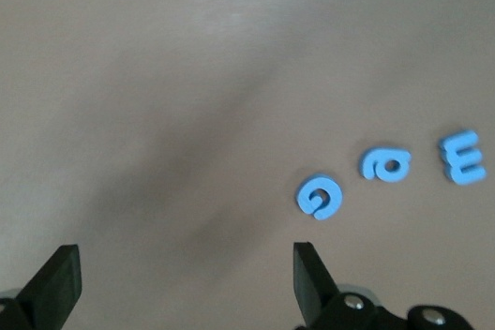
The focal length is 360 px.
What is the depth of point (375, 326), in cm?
9.7
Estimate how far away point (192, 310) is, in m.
0.290
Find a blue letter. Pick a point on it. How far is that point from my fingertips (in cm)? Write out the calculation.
Where the fingertips would meet: pixel (187, 248), depth ~ 16.4 cm
Blue letter: pixel (464, 171), depth ~ 26.2 cm
Forward = object depth - fingertip depth = 26.2 - 16.4 = 9.8 cm
Right of the fingertips ~ 19.6 cm
Down from the fingertips ~ -2.0 cm
Distance = sqrt(forward**2 + right**2 + down**2) = sqrt(9.8**2 + 19.6**2 + (-2.0)**2) = 22.0 cm
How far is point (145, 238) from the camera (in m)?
0.278
